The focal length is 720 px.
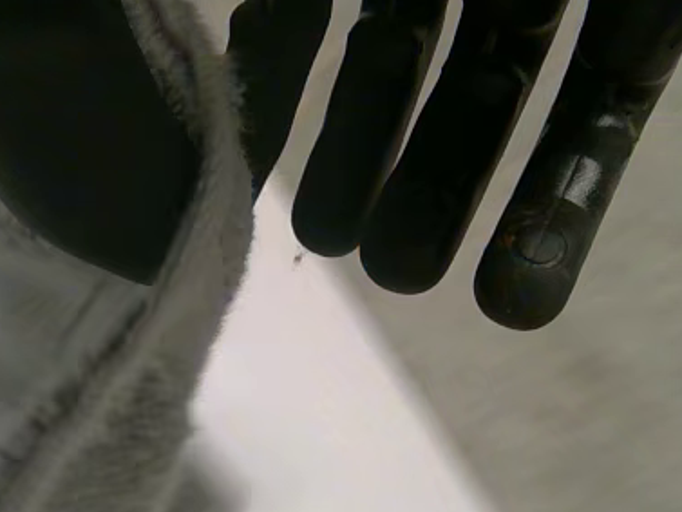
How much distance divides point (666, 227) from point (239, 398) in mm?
379

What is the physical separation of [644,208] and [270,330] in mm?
329

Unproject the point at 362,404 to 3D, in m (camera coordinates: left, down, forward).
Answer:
(-0.018, 0.130, 0.619)

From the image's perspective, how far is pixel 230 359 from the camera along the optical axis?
20.24 inches

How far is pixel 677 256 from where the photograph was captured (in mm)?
604

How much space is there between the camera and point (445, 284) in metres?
0.698

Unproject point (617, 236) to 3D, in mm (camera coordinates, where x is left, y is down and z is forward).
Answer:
(-236, -16, 624)

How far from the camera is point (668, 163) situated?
0.602m

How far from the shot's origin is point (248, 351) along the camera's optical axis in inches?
21.14

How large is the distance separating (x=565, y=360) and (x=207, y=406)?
34.5 centimetres

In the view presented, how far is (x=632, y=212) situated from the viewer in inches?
24.32

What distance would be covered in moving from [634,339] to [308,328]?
28.1 cm

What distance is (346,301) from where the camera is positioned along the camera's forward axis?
28.08 inches

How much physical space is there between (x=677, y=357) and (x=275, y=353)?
0.338 m

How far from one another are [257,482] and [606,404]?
341 millimetres

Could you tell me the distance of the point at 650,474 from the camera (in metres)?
0.624

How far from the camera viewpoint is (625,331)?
2.052 ft

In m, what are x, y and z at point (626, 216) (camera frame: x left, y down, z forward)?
(-0.241, -0.033, 0.619)
